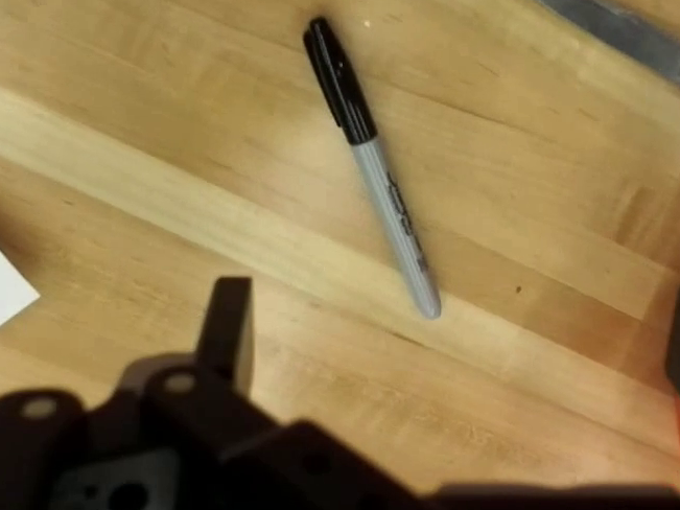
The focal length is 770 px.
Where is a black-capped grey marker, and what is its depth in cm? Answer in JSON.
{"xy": [388, 182], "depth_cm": 31.3}
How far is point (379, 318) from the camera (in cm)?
34.5
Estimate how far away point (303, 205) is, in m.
0.325
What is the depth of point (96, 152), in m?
0.312
